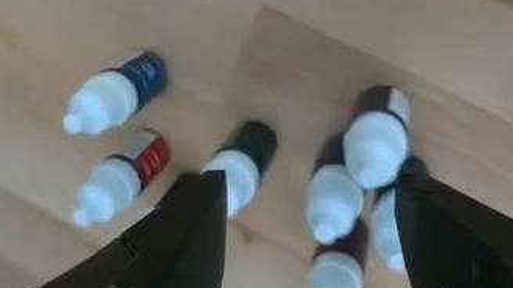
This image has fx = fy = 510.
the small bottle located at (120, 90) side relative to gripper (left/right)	left
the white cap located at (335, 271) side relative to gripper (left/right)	right
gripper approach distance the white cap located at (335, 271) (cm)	4
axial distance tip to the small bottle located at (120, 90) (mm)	60
